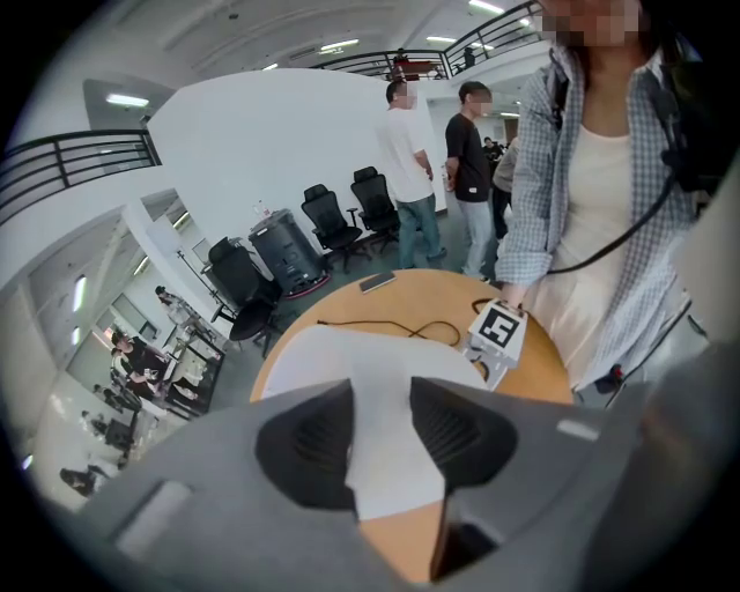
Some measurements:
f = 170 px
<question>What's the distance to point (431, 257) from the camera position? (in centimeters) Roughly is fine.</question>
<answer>I'd say 190 centimeters.</answer>
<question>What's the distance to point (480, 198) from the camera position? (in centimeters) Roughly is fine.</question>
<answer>I'd say 103 centimeters.</answer>
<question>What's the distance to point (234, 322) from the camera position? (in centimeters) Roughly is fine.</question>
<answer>I'd say 150 centimeters.</answer>
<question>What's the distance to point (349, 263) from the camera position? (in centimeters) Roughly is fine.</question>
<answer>I'd say 239 centimeters.</answer>
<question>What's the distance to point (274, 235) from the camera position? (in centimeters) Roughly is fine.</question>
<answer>I'd say 172 centimeters.</answer>
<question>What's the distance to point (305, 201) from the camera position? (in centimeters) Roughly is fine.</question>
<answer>I'd say 205 centimeters.</answer>
